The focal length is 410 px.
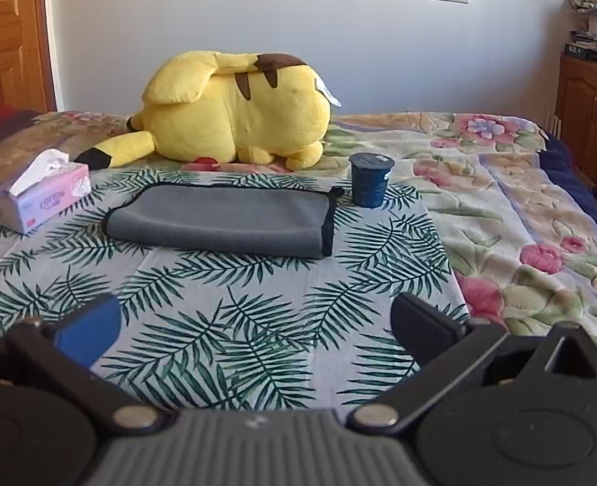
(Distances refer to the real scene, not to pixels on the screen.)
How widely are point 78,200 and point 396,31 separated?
1473 mm

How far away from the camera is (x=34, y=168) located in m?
0.498

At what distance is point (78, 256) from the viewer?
0.454 metres

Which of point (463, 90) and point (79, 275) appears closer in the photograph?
point (79, 275)

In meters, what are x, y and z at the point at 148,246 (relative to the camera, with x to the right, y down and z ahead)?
(-0.187, 0.006, 0.489)

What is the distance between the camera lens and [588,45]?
1250mm

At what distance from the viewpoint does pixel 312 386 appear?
318 mm

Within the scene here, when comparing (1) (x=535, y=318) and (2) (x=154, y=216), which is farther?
(2) (x=154, y=216)

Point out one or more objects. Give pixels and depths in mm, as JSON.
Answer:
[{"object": "cloth", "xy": [256, 325], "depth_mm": 383}]

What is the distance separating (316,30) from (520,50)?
935 millimetres

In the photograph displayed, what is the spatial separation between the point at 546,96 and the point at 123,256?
1902mm

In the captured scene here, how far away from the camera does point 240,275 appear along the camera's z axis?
1.479 ft

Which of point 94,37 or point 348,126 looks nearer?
point 348,126

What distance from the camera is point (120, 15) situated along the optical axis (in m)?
1.569

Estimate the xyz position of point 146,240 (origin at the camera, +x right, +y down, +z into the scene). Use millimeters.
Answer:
(-188, -1, 488)

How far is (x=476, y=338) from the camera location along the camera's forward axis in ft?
0.276

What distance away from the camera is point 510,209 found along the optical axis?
646mm

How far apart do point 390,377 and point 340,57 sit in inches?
61.94
